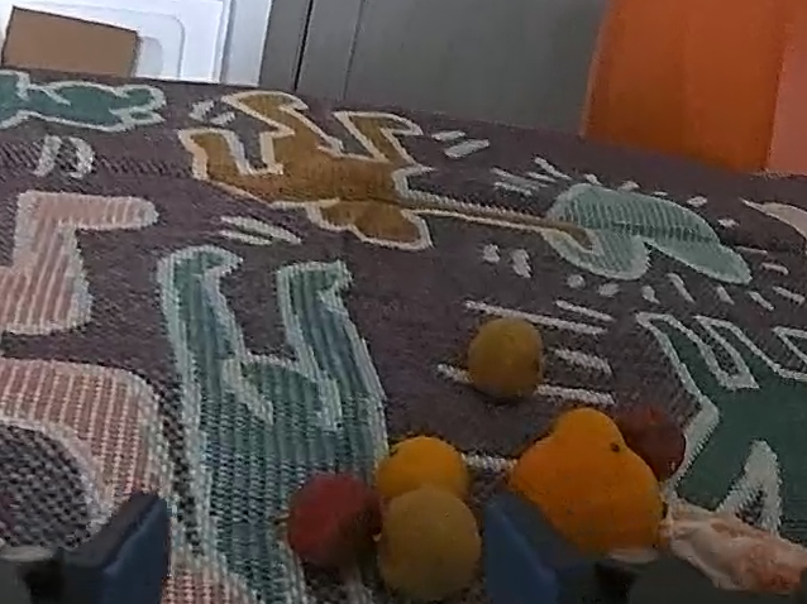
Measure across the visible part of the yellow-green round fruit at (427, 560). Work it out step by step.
True size ~ 2.8 cm
Opposite edges: (421, 600), (440, 488)
Size in the image = sqrt((440 - 421)**2 + (600 - 488)**2) = 114 px
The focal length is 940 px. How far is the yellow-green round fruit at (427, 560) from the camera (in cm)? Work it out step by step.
Distance = focal length * true size / size in the image = 940 * 2.8 / 114 = 23.1 cm
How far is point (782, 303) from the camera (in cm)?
42.3
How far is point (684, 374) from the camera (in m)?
0.34
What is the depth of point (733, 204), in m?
0.51
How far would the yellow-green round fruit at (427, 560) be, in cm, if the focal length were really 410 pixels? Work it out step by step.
Distance = focal length * true size / size in the image = 410 * 2.8 / 114 = 10.1 cm
